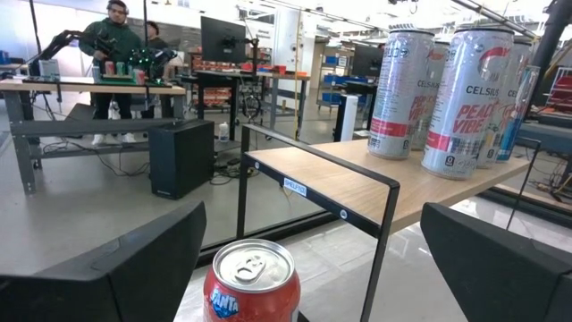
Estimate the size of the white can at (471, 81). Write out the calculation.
Real span: about 15.7 cm
Edge pixels: (448, 177), (485, 27)
Span in pixels = sqrt((485 - 448)^2 + (177 - 27)^2) = 154 px
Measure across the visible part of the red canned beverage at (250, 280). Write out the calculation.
Real span: about 6.0 cm
Edge pixels: (205, 280), (298, 280)
Span in pixels = 298 - 205 = 93 px
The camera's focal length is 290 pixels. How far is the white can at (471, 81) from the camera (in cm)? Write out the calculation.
Distance from the camera = focal length * real span / span in pixels = 290 * 15.7 / 154 = 29.6 cm
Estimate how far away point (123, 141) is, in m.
2.830
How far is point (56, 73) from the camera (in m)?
2.100
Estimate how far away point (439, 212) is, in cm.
9.8
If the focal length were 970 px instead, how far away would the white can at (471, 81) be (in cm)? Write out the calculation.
Distance from the camera = focal length * real span / span in pixels = 970 * 15.7 / 154 = 98.9 cm
